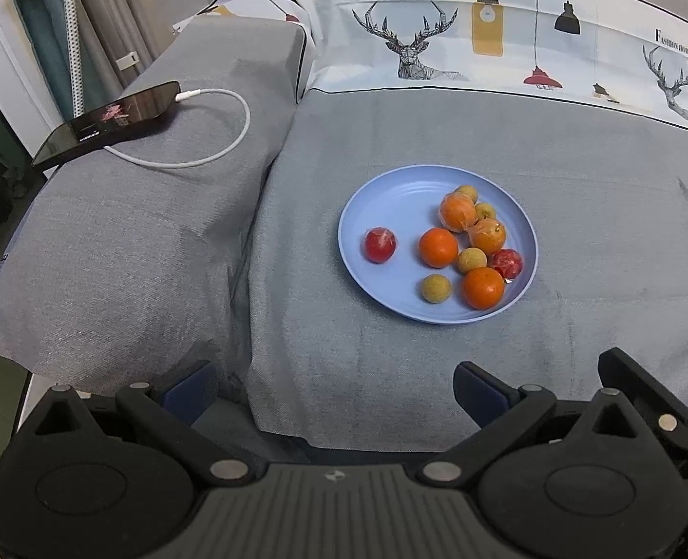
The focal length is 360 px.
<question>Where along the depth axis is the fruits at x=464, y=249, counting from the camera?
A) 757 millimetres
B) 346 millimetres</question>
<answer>B</answer>
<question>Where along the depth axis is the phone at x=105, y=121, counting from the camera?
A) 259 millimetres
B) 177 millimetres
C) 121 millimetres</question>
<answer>A</answer>
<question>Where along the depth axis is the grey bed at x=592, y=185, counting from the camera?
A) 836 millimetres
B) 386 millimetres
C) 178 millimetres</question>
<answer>B</answer>
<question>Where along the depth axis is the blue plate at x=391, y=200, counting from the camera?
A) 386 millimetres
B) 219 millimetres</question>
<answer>A</answer>
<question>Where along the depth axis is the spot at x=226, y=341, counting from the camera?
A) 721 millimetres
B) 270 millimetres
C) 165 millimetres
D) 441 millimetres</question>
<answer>B</answer>
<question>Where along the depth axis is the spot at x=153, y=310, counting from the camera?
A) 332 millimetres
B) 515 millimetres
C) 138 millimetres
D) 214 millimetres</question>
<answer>D</answer>
